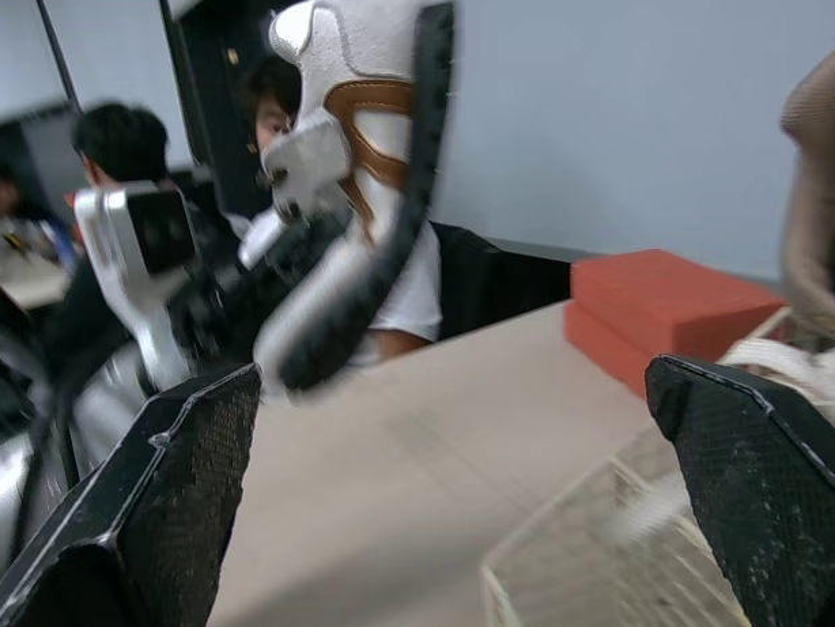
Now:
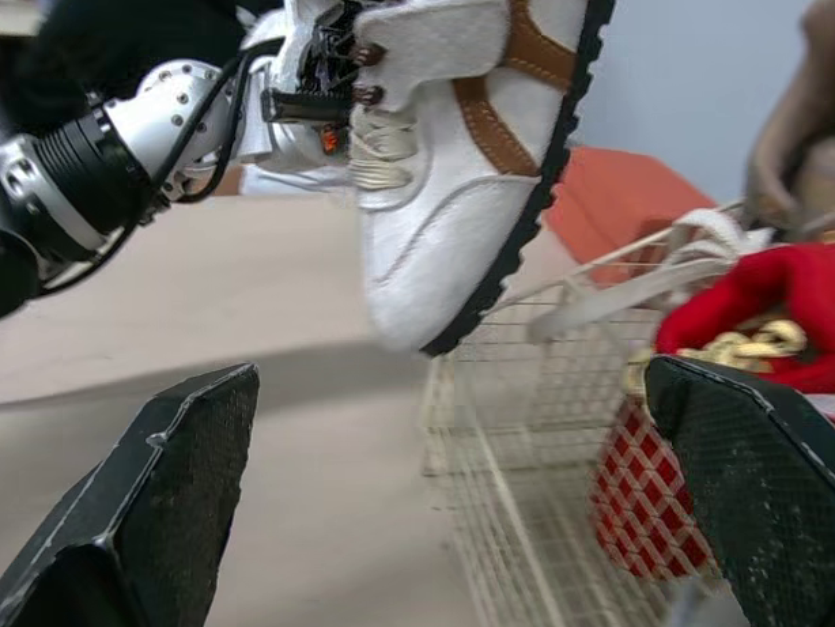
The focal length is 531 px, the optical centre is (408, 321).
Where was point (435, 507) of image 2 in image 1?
out of view
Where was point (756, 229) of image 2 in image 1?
[826, 351]
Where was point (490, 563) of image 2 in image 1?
out of view
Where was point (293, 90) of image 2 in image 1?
moved
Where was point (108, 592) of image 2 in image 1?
on the gripper
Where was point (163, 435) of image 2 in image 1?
on the gripper
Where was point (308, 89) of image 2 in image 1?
moved
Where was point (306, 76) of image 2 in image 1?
moved
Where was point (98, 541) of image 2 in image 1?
on the gripper
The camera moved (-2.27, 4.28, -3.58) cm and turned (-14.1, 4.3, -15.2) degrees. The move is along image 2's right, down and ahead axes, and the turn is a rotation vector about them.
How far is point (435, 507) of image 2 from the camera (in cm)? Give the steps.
Same point in image 1: out of view, so can't triangulate
Estimated depth ≈ 30.7 cm
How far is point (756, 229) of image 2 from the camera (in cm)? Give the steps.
Same point in image 1: (826, 351)
Lens distortion: too large to triangulate
Estimated depth ≈ 23.0 cm
